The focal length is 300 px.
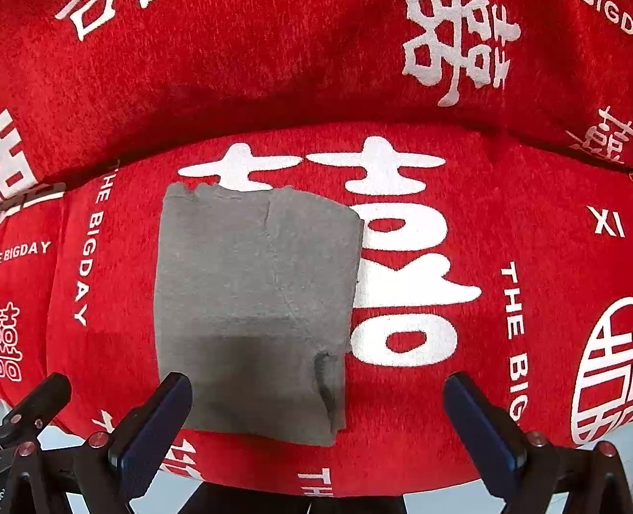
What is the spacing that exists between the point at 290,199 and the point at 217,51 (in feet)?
0.673

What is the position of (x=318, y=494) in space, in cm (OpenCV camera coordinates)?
(0.3, 31.4, 30.8)

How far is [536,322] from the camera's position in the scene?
32.5 centimetres

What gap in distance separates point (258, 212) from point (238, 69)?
180 millimetres

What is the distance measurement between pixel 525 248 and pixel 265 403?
1.308 ft

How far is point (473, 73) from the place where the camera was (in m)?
0.290

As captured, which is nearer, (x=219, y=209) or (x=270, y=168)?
(x=219, y=209)

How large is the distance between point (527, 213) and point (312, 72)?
14.23 inches

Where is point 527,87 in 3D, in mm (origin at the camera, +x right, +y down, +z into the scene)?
(293, -251, 296)

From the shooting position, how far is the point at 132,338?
0.339 meters

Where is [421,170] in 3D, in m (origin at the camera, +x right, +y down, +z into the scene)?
(0.144, -0.122, 0.386)

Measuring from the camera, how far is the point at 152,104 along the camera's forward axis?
1.060 ft

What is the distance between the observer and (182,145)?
43.9cm

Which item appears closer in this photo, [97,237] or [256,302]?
[256,302]

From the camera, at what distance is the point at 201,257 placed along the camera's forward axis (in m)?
0.308

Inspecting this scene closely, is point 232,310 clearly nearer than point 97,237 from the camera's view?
Yes

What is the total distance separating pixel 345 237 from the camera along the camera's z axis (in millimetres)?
313

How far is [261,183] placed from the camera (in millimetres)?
392

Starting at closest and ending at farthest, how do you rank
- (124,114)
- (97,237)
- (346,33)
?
(346,33)
(124,114)
(97,237)

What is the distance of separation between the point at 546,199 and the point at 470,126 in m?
0.169

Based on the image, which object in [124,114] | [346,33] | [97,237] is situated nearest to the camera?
[346,33]

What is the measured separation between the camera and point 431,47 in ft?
0.886

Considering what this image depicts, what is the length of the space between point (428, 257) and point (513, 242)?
0.488 feet
